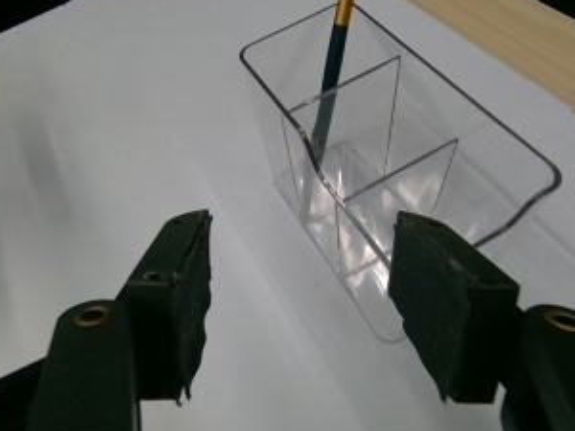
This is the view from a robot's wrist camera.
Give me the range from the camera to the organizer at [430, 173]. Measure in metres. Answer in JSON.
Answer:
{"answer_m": 0.185}
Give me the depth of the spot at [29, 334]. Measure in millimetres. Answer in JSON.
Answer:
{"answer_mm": 241}
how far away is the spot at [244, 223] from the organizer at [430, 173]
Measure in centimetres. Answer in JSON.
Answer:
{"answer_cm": 12.0}
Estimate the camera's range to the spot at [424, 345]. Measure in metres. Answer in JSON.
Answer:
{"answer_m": 0.086}
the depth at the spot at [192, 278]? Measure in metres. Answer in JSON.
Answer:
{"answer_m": 0.080}
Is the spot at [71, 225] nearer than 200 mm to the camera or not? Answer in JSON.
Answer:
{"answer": false}
